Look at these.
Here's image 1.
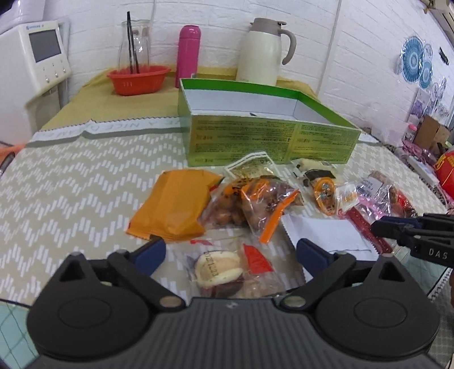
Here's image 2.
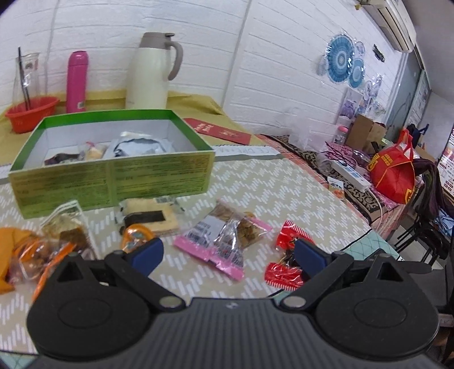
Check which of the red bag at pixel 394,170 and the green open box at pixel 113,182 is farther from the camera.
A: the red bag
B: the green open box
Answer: A
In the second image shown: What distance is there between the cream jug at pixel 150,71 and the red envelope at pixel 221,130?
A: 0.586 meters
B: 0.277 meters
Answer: B
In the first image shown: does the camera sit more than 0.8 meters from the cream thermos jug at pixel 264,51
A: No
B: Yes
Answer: A
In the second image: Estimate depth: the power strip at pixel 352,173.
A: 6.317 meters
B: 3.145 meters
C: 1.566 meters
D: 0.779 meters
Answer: D
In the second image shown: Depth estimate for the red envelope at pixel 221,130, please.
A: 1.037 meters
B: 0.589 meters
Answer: B
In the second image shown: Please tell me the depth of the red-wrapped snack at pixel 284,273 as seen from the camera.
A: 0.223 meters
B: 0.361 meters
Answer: A
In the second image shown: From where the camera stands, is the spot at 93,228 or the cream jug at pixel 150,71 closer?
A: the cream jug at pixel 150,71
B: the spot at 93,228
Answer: B
